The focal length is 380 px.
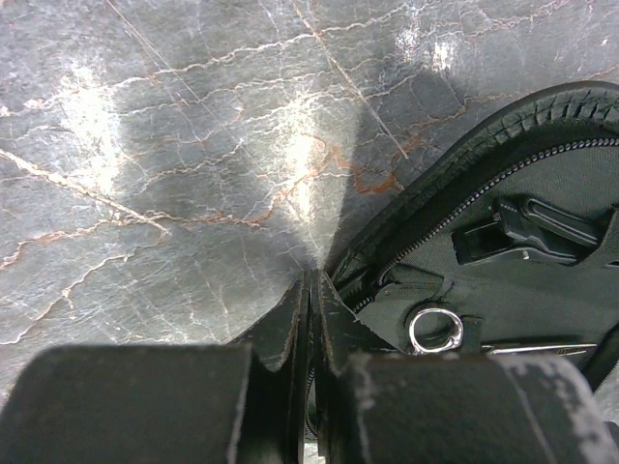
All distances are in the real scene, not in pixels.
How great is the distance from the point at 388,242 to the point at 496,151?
5.7 centimetres

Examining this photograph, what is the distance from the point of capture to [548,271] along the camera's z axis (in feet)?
0.62

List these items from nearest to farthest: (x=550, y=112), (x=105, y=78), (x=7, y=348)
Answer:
(x=105, y=78) < (x=7, y=348) < (x=550, y=112)

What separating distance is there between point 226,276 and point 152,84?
6.9 cm

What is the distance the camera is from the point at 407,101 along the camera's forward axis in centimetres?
13.2

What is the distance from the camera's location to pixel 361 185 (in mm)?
141

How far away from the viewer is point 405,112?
0.13 m

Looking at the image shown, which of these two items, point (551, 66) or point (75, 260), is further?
point (551, 66)

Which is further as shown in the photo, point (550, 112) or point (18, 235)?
point (550, 112)

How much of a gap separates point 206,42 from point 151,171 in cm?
4.1

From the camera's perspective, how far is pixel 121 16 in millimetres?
96

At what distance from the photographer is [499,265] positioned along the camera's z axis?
179 mm

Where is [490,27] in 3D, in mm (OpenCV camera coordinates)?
(61, -71, 129)

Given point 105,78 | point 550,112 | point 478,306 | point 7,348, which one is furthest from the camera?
point 478,306

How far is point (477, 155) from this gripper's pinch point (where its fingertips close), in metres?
0.08

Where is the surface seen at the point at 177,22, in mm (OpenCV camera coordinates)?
(-37, -57, 101)

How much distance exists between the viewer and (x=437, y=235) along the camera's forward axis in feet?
0.53

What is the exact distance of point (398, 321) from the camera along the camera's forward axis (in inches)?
7.10

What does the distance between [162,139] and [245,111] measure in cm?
2.6

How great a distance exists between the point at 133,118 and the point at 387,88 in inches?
3.16

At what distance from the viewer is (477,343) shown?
0.20 metres

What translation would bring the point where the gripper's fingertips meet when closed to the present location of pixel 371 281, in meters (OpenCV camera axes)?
(0.026, 0.002, 0.012)

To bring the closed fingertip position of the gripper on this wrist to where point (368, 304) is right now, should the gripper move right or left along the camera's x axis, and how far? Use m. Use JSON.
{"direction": "right", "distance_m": 0.025}

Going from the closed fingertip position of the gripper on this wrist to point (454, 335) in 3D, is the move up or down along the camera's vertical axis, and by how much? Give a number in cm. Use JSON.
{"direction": "down", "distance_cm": 3.4}

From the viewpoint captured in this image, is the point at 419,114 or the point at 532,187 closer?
the point at 419,114

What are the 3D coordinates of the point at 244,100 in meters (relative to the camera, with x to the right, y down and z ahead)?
(-0.022, -0.041, 0.115)

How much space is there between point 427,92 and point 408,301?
0.300 ft
